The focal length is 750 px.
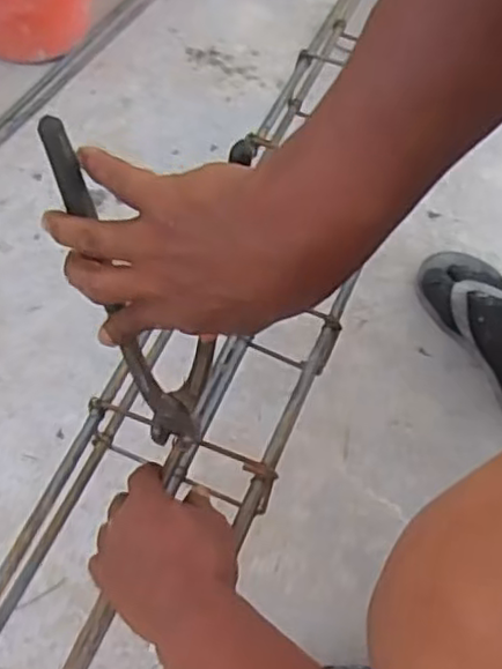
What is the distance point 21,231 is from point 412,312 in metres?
0.490

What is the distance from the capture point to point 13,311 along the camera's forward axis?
867mm

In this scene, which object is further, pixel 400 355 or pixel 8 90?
pixel 8 90

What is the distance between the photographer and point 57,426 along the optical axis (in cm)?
77.7

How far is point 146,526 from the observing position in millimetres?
430

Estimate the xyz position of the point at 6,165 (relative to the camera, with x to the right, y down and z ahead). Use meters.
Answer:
(-0.329, -0.224, 1.007)

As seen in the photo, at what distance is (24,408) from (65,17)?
615mm

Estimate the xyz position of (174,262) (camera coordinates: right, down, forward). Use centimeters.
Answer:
(-3.7, -3.4, 36.2)

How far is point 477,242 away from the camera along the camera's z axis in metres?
0.975

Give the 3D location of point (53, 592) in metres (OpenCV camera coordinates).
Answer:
(-0.191, 0.250, 0.695)

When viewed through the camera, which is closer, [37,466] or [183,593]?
[183,593]

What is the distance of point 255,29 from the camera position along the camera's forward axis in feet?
4.219

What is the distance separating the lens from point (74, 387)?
79.7 cm

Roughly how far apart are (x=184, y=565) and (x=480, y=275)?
64.3 cm

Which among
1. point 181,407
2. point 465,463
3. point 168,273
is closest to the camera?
point 168,273

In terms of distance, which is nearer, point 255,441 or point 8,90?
point 255,441

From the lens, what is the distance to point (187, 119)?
109.7cm

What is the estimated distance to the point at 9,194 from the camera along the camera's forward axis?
0.969 m

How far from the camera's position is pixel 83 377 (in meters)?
0.808

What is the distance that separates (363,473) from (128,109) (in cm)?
61.8

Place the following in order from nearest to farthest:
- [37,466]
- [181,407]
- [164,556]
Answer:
[164,556] → [181,407] → [37,466]

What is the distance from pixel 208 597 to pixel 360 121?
0.238 metres

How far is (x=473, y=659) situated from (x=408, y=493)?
617 mm
